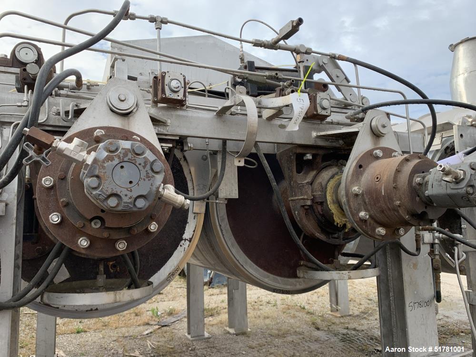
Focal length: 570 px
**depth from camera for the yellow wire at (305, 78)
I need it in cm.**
about 206.4 cm

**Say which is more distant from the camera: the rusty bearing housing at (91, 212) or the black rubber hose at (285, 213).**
the black rubber hose

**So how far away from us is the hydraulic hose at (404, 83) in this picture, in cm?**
about 210.1 cm

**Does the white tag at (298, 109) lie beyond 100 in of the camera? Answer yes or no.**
no

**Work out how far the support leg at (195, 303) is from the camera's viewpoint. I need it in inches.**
about 142.9 in

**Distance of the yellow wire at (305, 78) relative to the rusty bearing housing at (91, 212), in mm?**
about 925 mm

